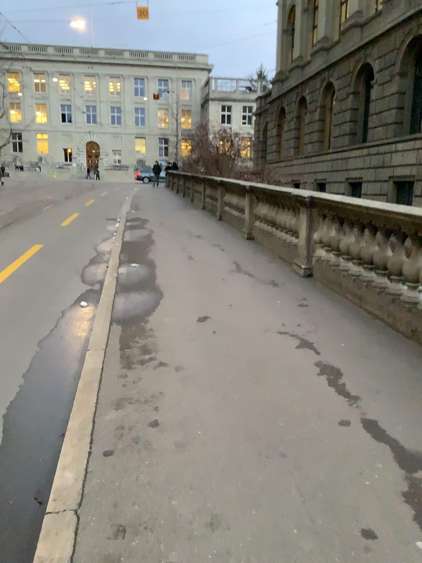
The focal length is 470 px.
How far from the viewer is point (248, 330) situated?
4223 mm

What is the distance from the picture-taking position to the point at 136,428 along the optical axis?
268 cm

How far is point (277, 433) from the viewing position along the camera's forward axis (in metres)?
2.63

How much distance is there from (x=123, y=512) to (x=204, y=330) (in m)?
2.29

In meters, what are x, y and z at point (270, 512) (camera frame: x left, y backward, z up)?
(-0.26, -2.04, -1.04)

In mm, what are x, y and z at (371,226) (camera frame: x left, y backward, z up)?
(-1609, -4637, 486)

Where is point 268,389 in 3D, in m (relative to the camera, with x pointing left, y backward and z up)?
(-0.39, -3.15, -0.77)

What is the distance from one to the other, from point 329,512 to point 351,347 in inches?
74.5

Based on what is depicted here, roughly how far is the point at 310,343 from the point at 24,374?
90.3 inches

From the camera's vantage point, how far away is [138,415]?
9.27 feet

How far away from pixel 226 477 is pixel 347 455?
657mm

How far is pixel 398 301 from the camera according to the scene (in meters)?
4.14

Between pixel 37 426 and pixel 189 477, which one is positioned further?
pixel 37 426

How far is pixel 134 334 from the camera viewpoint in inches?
164

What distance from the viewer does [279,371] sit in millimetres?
3404

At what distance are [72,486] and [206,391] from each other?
1128 millimetres

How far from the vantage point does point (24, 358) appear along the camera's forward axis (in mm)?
3840

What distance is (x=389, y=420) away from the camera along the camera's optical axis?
8.91 feet

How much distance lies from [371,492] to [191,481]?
2.77 feet
